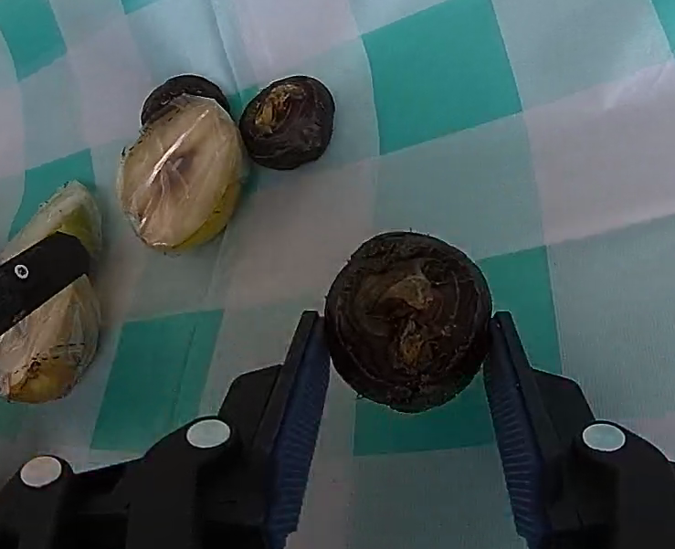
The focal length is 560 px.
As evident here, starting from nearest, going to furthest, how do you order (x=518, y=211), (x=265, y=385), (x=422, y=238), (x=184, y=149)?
(x=265, y=385)
(x=422, y=238)
(x=518, y=211)
(x=184, y=149)

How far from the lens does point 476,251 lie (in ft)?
0.54

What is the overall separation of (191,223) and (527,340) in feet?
0.44

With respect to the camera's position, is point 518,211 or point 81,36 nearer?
point 518,211

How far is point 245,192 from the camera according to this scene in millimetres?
237

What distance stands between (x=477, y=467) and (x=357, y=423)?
36 mm

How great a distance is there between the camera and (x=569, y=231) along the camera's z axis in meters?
0.15

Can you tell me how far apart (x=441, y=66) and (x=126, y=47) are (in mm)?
166

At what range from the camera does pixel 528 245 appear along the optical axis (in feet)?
0.51

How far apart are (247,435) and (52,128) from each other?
0.28m

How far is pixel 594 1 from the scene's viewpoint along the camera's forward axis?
0.543ft

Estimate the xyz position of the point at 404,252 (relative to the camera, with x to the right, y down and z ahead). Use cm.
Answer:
(1.4, -0.5, 12.0)

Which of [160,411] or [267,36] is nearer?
[160,411]

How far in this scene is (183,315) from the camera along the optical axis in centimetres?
21.3

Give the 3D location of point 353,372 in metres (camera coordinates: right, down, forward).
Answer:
(0.003, 0.020, 0.117)

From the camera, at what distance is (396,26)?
212mm

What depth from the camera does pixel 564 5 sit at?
0.566ft

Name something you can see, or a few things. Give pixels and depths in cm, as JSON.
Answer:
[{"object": "dark round fruit", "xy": [406, 316], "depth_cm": 11.2}]
